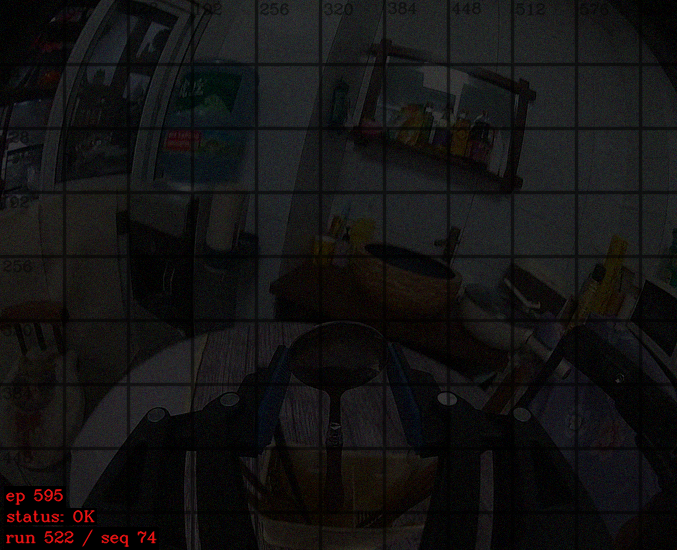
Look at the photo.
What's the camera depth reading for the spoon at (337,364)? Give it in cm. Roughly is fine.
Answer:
11 cm
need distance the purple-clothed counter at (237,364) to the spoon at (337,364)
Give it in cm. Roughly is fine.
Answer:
38 cm
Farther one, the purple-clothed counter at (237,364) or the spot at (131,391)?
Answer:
the purple-clothed counter at (237,364)
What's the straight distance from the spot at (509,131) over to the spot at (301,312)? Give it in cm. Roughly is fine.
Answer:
113 cm
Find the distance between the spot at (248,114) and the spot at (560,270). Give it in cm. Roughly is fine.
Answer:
142 cm
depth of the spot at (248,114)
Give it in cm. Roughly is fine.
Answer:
64 cm
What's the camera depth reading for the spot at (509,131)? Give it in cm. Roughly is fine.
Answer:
79 cm
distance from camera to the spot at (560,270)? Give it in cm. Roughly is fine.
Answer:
90 cm
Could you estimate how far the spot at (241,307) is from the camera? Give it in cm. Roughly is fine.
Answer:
93 cm
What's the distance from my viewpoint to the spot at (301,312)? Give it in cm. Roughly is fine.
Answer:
82 cm
